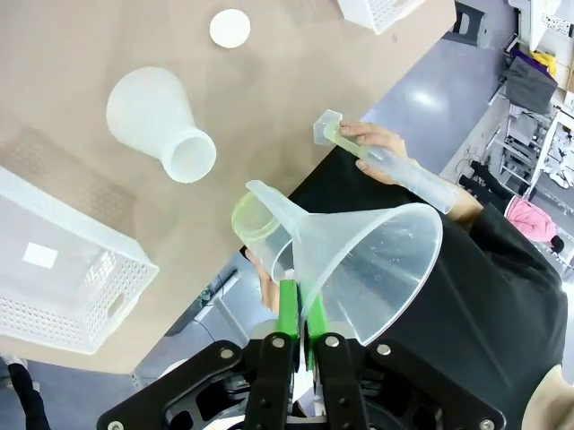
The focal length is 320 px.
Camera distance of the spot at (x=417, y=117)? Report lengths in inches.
99.4
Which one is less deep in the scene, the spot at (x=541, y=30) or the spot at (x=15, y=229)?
spot at (x=15, y=229)
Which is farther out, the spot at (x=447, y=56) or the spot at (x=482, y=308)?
spot at (x=447, y=56)
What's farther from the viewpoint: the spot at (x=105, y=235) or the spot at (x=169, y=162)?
spot at (x=105, y=235)
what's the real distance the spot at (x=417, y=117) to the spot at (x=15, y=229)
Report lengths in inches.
109.3
